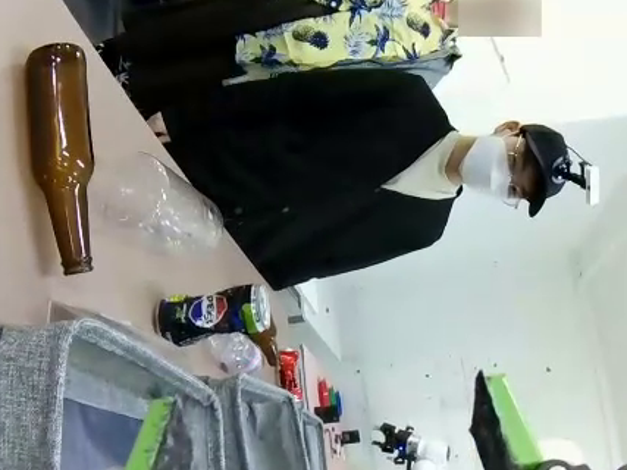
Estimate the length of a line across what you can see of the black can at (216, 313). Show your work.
True size ~ 13.3 cm
Edge pixels: (155, 322), (269, 307)
Apparent size = sqrt((269 - 155)**2 + (322 - 307)**2) = 115 px
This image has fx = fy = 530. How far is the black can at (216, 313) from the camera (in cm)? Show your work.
Distance from the camera = focal length * true size / apparent size = 530 * 13.3 / 115 = 61.3 cm
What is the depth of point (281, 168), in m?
0.997
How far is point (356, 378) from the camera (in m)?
3.861
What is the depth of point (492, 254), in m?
3.783
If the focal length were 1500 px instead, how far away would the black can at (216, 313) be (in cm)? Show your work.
Distance from the camera = focal length * true size / apparent size = 1500 * 13.3 / 115 = 173.5 cm
